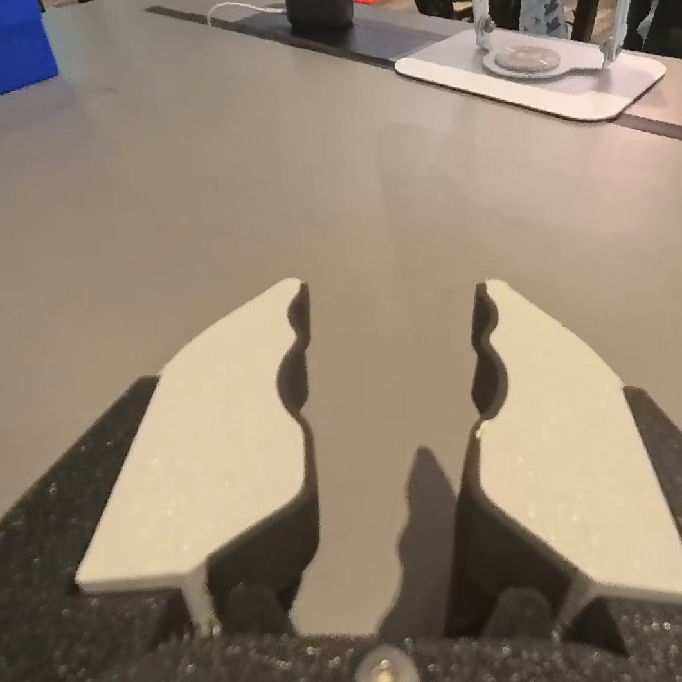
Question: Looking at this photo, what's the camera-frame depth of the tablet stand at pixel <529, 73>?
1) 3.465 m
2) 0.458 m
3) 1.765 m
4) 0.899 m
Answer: 2)

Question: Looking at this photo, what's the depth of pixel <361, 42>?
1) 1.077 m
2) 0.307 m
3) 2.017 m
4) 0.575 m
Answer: 4)

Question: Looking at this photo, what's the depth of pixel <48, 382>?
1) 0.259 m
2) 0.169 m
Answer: 1)

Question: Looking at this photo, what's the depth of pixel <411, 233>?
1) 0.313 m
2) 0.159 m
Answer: 1)

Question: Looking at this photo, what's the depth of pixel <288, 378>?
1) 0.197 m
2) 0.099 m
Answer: 2)

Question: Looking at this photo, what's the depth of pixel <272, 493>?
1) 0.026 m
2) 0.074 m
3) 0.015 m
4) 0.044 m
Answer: 2)

